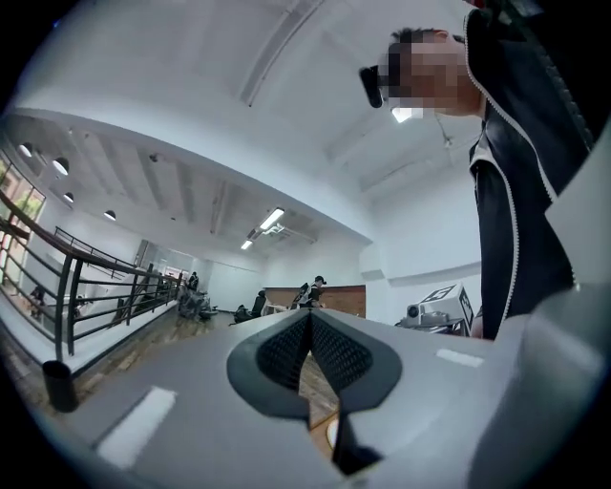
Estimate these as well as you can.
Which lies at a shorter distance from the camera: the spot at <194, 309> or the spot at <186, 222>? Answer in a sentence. Of the spot at <194, 309> and the spot at <186, 222>, the camera is closer to the spot at <194, 309>.
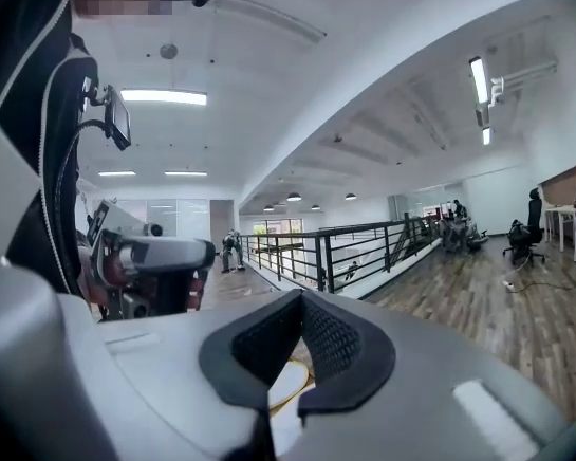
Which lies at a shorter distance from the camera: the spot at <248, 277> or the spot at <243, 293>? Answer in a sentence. Of the spot at <248, 277> and the spot at <243, 293>, the camera is closer to the spot at <243, 293>.
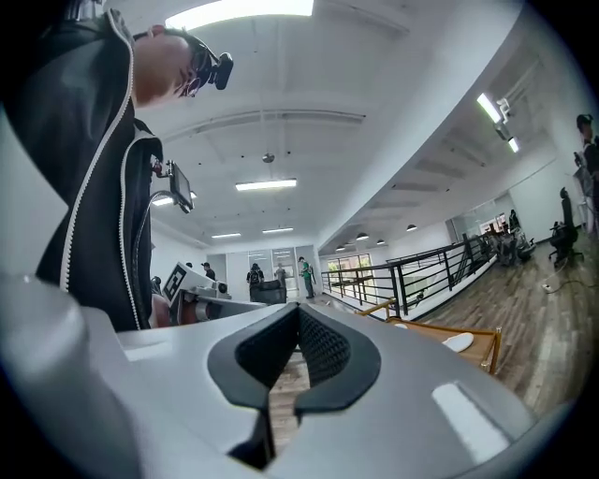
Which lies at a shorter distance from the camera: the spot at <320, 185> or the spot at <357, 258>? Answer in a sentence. Of the spot at <320, 185> and the spot at <357, 258>, the camera is closer to the spot at <320, 185>.
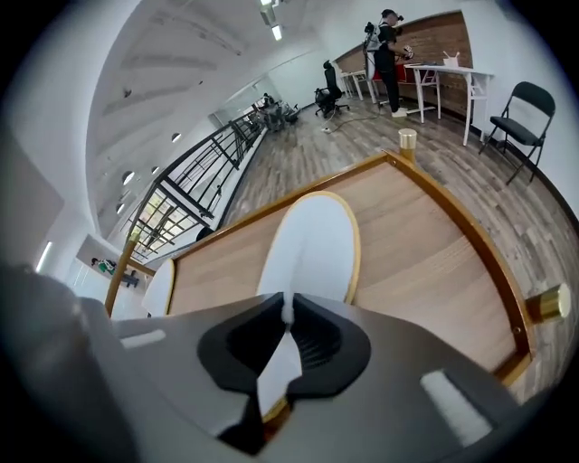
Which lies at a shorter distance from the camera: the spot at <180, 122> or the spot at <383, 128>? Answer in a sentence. Of the spot at <180, 122> and the spot at <383, 128>, the camera is closer to the spot at <383, 128>.
